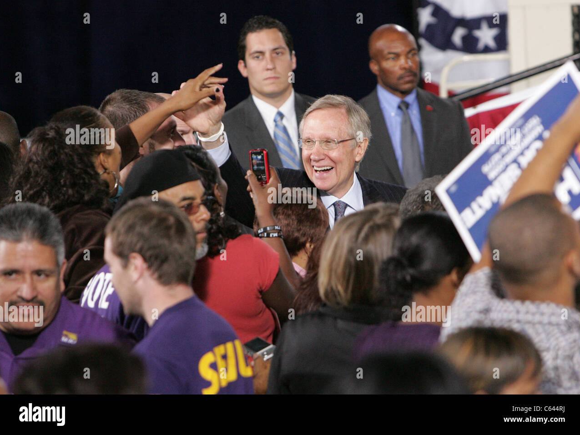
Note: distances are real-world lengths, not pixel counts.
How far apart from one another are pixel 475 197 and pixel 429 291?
0.30 m

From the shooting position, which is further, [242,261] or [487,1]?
[487,1]

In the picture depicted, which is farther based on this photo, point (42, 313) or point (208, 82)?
point (208, 82)

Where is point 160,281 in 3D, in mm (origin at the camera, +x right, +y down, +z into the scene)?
(-328, 163, 2089)

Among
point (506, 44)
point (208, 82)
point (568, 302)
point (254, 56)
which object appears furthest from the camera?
point (506, 44)

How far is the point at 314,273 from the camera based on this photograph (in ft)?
8.55

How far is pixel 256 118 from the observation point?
450cm

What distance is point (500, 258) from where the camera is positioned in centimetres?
189

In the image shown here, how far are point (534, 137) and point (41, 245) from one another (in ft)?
4.67

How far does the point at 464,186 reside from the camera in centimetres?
224

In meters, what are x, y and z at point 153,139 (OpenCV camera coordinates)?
(-0.64, -0.36, 3.85)

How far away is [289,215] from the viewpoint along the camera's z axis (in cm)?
328

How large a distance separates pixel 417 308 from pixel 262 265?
72cm

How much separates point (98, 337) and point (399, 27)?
3.28 m

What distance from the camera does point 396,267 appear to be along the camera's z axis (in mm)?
2101

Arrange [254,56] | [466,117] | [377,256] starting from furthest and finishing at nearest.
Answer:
[466,117] → [254,56] → [377,256]

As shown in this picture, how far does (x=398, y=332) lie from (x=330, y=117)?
6.20ft

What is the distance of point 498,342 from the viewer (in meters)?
1.70

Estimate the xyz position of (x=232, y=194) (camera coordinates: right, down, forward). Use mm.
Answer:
(-249, -100, 3575)

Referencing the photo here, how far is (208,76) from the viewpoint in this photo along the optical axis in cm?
336

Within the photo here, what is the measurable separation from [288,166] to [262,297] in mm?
1794

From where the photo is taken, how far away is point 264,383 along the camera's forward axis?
2.52 m

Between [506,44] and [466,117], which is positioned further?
[506,44]
